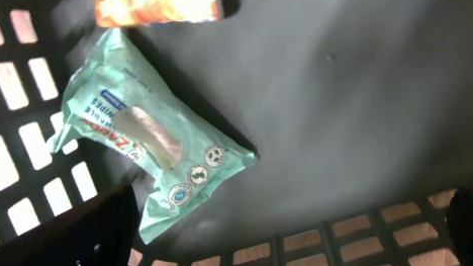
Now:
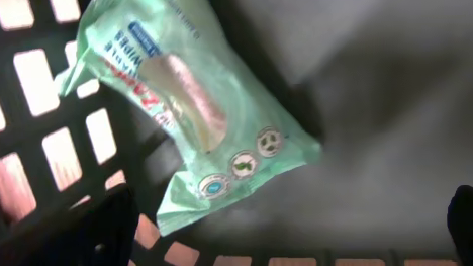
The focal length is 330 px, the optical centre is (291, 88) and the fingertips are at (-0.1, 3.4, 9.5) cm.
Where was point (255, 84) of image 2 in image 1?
[197, 117]
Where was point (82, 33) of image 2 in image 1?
[65, 104]
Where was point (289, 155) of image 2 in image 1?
[231, 163]
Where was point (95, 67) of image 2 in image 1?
[78, 126]
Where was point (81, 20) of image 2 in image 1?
[63, 95]
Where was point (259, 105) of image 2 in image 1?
[202, 131]
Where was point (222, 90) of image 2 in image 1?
[174, 124]
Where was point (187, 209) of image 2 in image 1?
[162, 219]
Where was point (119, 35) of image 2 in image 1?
[95, 100]
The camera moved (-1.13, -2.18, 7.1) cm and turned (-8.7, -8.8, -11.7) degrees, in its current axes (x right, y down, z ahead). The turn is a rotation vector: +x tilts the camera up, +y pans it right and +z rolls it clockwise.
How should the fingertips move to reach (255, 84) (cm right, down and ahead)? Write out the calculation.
Match in image 1: (197, 117)
Lens distortion: small
Without the rotation = (197, 117) rotated by (8.7, 8.8, 11.7) degrees = (251, 53)
Shift in y = 53 - 84 = -31 px
Pixels from centre = 53 - 88 = -35 px
Depth = (focal length * move down - pixels from centre * move ahead) / shift = (330 * (-2.18) - (-35) * 7.1) / (-31) = (-719.4 - (-248.5)) / (-31) = -470.9 / (-31) = 15.2 cm
Right of the camera = (x - centre x) * depth / focal length = (255 - 291) * 15.2 / 330 = -1.7 cm
Down from the camera = (y - centre y) * depth / focal length = (84 - 88) * 15.2 / 330 = -0.2 cm
From the fingertips = (right, down, depth) - fingertips = (-1.7, -0.2, 15.2) - (-0.1, 3.4, 9.5) = (-1.6, -3.6, 5.7) cm
Between the fingers? no
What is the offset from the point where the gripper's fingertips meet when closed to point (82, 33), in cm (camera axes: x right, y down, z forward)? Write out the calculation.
Match in image 1: (65, 104)
Lens distortion: small
Without the rotation = (65, 104) rotated by (8.7, 8.8, 11.7) degrees = (136, 17)
Shift in x = 136 - 82 = 54 px
Pixels from centre = 136 - 291 = -155 px
Depth = (focal length * move right - pixels from centre * move ahead) / shift = (330 * (-1.13) - (-155) * 7.1) / 54 = (-372.9 - (-1100.5)) / 54 = 727.6 / 54 = 13.5 cm
Right of the camera ≈ -8.7 cm
Down from the camera ≈ -2.3 cm
From the fingertips = (right, down, depth) - fingertips = (-8.7, -2.3, 13.5) - (-0.1, 3.4, 9.5) = (-8.6, -5.7, 4.0) cm
Between the fingers? no
